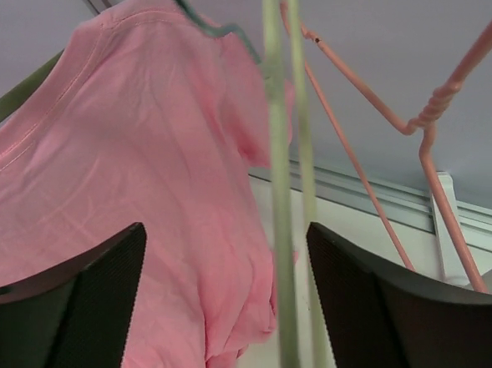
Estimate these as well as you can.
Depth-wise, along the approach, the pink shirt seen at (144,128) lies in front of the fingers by 150 mm.
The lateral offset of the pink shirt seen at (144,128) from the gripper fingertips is 73 mm to the left.
